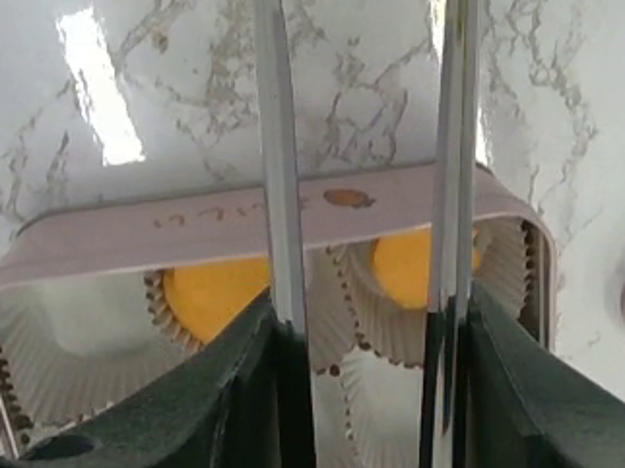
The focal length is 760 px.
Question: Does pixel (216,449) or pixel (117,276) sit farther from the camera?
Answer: Pixel (117,276)

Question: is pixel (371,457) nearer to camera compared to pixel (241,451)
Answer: No

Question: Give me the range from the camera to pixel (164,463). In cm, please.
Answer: 6.8 centimetres

